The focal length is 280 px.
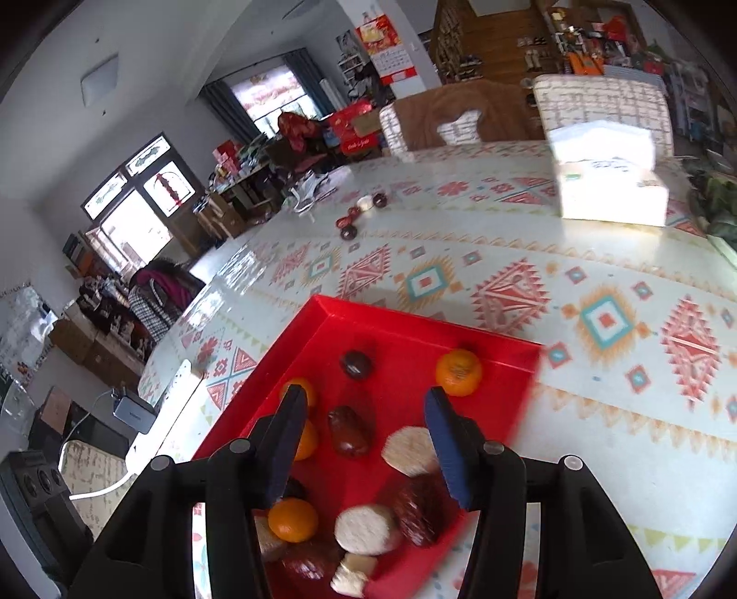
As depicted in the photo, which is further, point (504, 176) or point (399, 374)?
point (504, 176)

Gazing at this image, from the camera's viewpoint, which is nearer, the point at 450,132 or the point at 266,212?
the point at 450,132

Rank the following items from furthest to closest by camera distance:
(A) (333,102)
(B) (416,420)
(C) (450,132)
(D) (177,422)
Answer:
(A) (333,102), (C) (450,132), (D) (177,422), (B) (416,420)

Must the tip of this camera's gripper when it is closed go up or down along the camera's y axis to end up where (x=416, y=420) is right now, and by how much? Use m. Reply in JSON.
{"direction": "down", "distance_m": 0.038}

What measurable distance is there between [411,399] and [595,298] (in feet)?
0.592

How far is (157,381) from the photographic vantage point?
45.9 cm

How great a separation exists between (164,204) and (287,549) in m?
5.309

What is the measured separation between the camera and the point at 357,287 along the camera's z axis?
0.338 meters

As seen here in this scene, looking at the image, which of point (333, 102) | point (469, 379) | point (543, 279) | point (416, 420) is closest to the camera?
point (469, 379)

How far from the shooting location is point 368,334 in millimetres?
273

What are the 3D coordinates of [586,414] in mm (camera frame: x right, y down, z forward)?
(147, 63, 136)

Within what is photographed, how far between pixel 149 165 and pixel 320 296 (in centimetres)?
537.1

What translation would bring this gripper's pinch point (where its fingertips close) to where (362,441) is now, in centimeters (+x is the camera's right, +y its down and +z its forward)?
(-0.2, 4.8, 5.2)

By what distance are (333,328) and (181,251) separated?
4.956m

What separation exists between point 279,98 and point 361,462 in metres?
6.596

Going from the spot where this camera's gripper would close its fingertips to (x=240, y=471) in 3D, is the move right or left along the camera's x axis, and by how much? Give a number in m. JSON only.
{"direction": "left", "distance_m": 0.035}

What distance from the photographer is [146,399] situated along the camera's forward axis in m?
0.439

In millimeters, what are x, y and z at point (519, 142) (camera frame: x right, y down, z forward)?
(314, -354, 425)

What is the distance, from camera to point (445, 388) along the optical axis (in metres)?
0.181

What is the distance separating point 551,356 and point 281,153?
365.1 cm

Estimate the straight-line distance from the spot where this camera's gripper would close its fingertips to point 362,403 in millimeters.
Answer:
102

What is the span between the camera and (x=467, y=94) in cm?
55.5

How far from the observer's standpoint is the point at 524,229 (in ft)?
0.885

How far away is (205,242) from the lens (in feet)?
14.005

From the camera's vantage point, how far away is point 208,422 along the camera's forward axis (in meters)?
0.304

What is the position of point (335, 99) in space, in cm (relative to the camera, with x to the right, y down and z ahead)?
(-64.7, -496.5, 498.4)

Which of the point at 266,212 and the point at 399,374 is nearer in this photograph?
the point at 399,374
